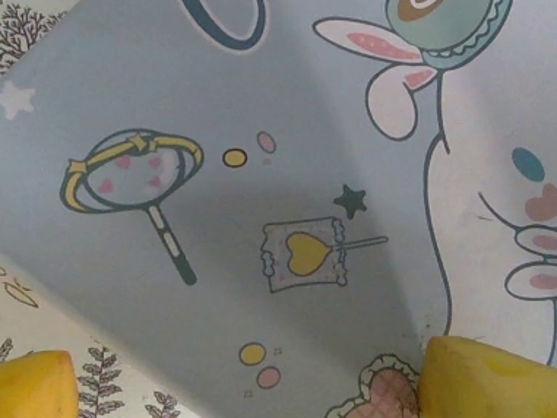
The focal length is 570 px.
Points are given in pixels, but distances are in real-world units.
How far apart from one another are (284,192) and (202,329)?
0.087 ft

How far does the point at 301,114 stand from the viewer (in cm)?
10.1

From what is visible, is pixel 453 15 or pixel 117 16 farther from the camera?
pixel 453 15

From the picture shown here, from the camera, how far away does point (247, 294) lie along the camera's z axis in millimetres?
95

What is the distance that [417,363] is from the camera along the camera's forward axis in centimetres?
10.4

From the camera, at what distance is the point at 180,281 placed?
0.299 ft

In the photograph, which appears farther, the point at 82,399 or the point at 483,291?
the point at 82,399

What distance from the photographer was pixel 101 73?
9.0 centimetres

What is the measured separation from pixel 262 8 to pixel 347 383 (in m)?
0.067

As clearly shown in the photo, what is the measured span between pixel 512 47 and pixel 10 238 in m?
0.105

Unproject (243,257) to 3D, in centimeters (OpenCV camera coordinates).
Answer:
(-0.6, 0.8, 9.5)

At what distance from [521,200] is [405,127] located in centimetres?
2.9

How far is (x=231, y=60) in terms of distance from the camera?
0.320ft

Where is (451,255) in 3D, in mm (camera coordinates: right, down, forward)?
(32, 8, 109)

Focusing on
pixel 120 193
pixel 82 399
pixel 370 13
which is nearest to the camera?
pixel 120 193

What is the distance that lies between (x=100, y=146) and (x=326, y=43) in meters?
0.046

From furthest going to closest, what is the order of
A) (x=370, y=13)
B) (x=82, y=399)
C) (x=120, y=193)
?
(x=82, y=399) → (x=370, y=13) → (x=120, y=193)

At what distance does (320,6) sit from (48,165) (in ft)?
0.188

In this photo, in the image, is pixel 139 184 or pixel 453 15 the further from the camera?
pixel 453 15

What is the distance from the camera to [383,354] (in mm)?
102

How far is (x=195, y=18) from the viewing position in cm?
9.6

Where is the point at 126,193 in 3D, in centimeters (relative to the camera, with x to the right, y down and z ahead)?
(-2.4, -0.2, 8.9)

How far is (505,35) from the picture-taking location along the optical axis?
0.121 metres
